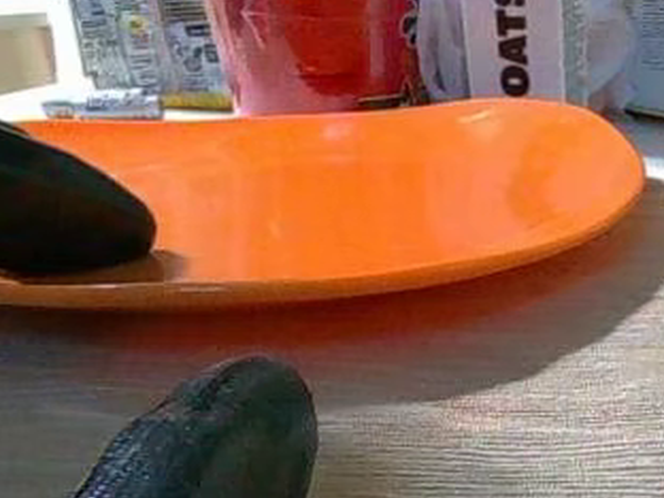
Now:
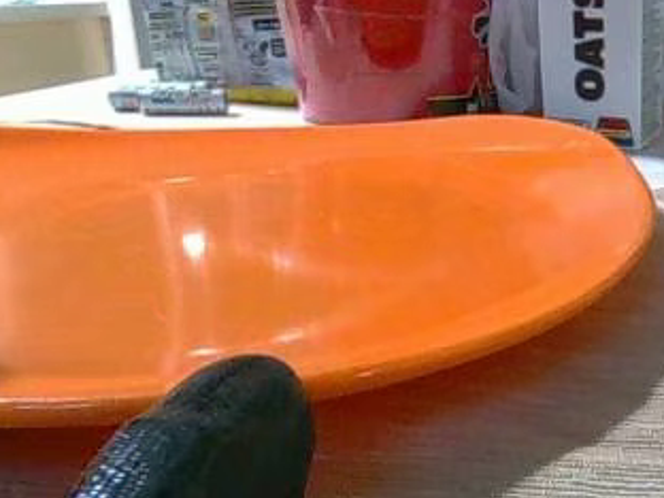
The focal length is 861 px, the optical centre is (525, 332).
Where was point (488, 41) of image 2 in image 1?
[416, 41]
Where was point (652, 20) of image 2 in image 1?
[572, 16]
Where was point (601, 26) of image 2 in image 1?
[523, 24]
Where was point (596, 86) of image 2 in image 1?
[521, 82]
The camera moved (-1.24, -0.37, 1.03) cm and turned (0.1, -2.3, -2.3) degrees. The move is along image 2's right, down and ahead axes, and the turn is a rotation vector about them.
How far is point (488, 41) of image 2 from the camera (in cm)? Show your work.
Match in image 1: (416, 41)
Lens distortion: small
Corrected for the turn = (416, 41) rotated by (-0.1, 2.3, 2.3) degrees = (463, 40)
Disparity in x = 463 - 488 = -25 px
Pixels from centre = 463 - 525 = -62 px
Depth = (focal length * move right - pixels from centre * move ahead) / disparity = (861 * (-1.24) - (-62) * 1.03) / (-25) = (-1067.64 - (-63.86)) / (-25) = -1003.78 / (-25) = 40.2 cm
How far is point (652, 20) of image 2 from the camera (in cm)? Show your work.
Match in image 1: (572, 16)
Lens distortion: small
Corrected for the turn = (572, 16) rotated by (-0.1, 2.3, 2.3) degrees = (619, 20)
Disparity in x = 619 - 652 = -33 px
Pixels from centre = 619 - 525 = 94 px
Depth = (focal length * move right - pixels from centre * move ahead) / disparity = (861 * (-1.24) - 94 * 1.03) / (-33) = (-1067.64 - 96.82) / (-33) = -1164.46 / (-33) = 35.3 cm
